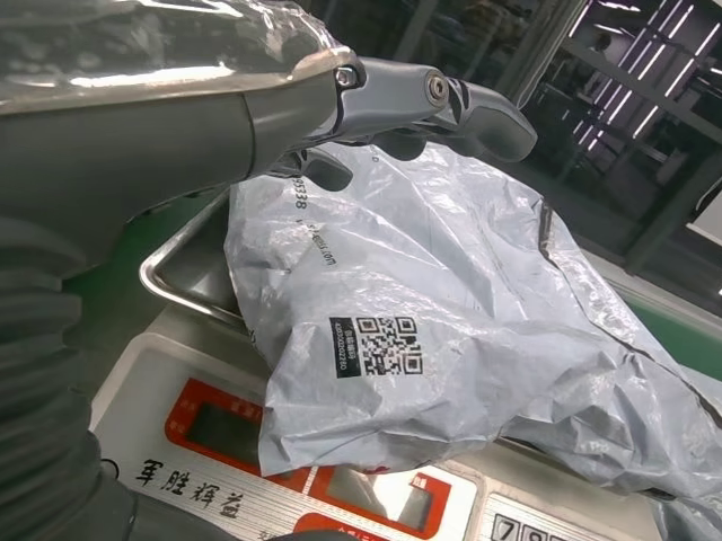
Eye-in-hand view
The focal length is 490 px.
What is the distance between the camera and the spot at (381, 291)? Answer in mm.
approx. 192 mm
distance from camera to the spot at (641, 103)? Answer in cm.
approx. 238.7 cm
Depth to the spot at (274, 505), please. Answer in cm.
approx. 22.5 cm
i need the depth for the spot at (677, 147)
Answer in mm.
approx. 2432 mm
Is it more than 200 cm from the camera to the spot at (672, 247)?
yes
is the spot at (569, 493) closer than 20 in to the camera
yes
